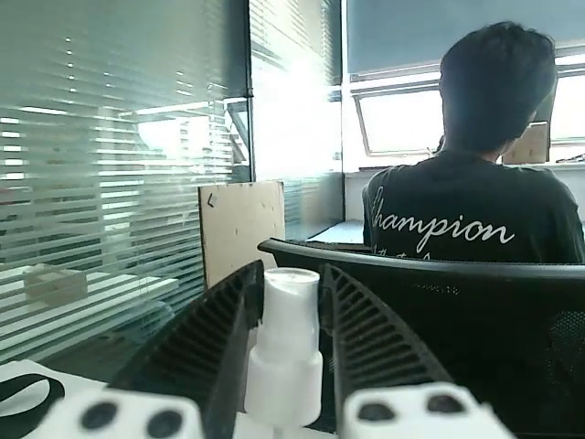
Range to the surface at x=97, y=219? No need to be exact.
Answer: 94 centimeters
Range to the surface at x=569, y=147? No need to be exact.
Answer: 194 centimeters
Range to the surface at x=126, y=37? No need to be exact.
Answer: 103 centimeters
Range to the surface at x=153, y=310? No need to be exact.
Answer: 107 centimeters
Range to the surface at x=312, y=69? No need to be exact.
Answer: 194 centimeters
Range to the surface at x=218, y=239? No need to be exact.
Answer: 112 centimeters
